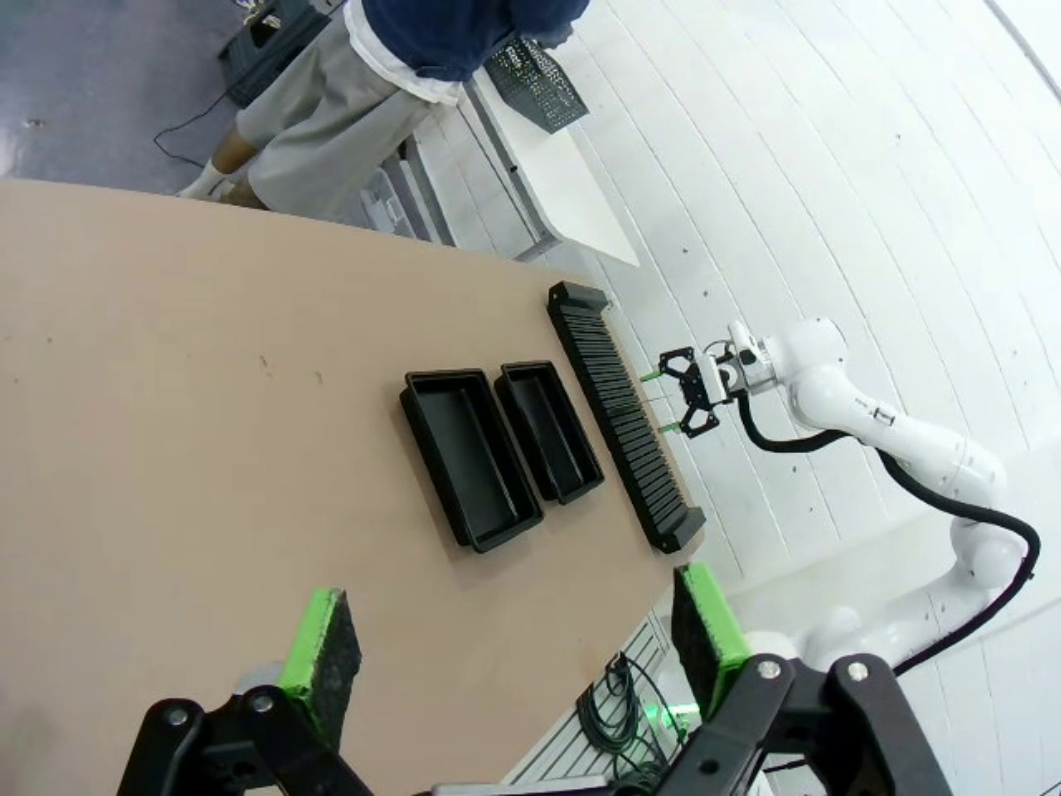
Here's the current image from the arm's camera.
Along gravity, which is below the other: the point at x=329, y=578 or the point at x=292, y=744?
point at x=329, y=578
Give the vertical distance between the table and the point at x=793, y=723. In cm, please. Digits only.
35.4
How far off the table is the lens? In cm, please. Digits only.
38.1
